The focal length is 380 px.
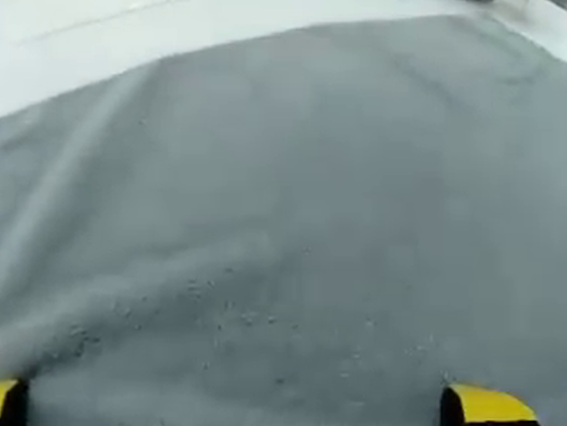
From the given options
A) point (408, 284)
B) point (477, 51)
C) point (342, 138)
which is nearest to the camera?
point (408, 284)

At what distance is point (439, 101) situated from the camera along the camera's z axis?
0.877ft

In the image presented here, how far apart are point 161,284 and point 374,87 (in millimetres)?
210

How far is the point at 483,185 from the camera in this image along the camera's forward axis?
0.21 meters

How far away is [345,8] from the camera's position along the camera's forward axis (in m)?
0.41

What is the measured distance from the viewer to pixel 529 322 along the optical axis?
0.15 m

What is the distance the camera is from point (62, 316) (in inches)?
4.86

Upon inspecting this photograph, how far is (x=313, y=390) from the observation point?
119 millimetres

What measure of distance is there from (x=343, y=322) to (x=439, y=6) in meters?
0.58

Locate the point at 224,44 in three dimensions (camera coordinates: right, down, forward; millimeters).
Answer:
(-45, -143, 299)

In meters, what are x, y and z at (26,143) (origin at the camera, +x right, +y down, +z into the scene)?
(-0.155, -0.046, 0.194)

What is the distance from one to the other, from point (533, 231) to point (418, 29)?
30.4 cm

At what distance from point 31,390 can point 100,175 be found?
112 millimetres

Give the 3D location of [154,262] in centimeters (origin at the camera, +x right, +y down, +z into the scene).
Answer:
(-5.2, 2.0, 14.7)

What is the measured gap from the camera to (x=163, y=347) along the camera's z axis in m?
0.12

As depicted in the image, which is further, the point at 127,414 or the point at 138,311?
the point at 138,311

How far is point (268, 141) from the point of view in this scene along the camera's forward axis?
208mm

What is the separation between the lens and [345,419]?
11.3 cm

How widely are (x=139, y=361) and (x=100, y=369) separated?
0.01m

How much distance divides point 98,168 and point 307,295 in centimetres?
12.4

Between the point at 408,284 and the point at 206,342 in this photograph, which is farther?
the point at 408,284

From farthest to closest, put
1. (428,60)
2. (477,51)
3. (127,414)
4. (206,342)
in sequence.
(477,51), (428,60), (206,342), (127,414)

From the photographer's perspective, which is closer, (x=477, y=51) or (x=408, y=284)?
(x=408, y=284)
